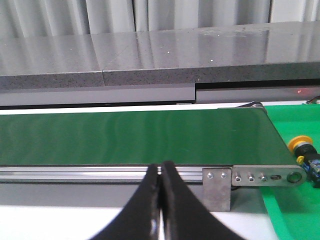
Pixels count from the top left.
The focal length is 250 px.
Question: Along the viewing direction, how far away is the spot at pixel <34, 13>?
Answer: I'd say 122.3 centimetres.

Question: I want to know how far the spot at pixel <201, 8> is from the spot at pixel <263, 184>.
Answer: They're about 100.9 centimetres apart.

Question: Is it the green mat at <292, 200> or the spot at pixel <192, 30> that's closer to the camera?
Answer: The green mat at <292, 200>, I think.

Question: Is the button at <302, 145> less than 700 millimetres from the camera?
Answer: Yep

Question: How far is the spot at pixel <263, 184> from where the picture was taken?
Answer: 28.9 centimetres, roughly.

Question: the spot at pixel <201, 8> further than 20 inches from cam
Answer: Yep

